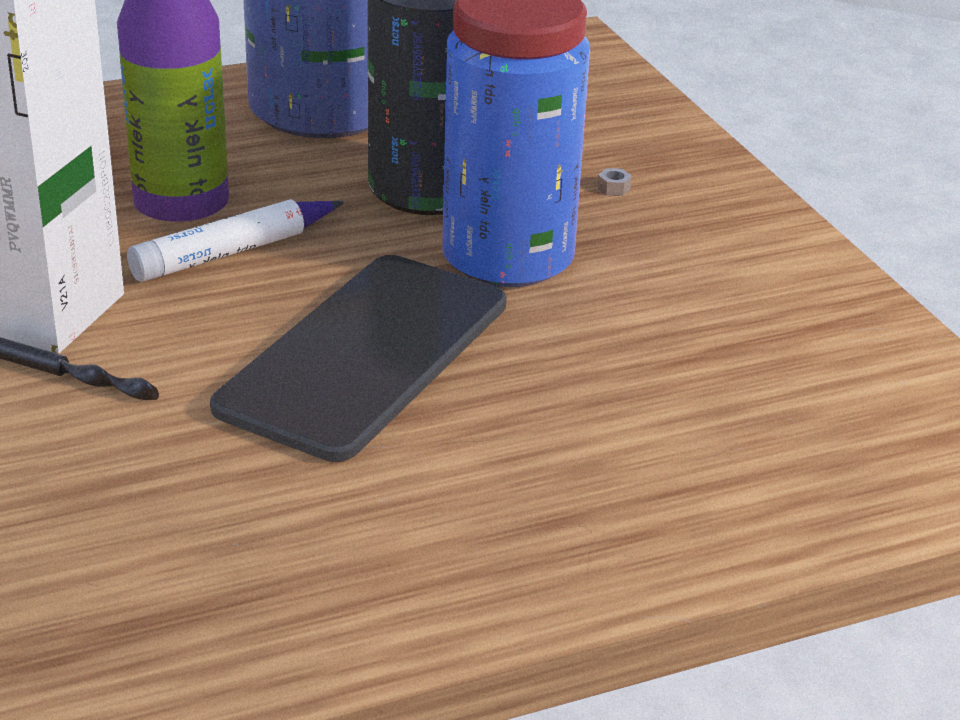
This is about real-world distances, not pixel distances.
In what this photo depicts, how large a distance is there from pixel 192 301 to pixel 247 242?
0.163 feet

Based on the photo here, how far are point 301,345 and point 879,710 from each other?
4.025 ft

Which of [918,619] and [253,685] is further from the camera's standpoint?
[918,619]

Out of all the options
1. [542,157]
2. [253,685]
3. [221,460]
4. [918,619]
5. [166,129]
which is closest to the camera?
[253,685]

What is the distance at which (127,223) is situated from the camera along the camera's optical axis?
35.08 inches

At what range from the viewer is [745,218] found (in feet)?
3.010

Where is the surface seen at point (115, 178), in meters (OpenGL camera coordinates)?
(-0.199, 0.099, -0.931)

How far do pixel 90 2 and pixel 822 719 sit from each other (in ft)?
4.323

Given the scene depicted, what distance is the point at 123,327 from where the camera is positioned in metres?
0.810

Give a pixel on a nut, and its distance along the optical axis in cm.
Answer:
(614, 182), 92.9 cm

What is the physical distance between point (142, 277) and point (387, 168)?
0.145 meters

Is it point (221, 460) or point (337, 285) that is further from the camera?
point (337, 285)

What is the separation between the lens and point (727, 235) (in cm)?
90.2

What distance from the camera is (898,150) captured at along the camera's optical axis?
2.937 meters

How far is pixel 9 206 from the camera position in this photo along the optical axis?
29.57 inches

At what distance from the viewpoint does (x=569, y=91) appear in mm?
795

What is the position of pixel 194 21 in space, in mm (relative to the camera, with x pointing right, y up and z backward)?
(-141, 167, -841)

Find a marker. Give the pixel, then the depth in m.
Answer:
(224,237), 0.854 m

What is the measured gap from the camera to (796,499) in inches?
28.27
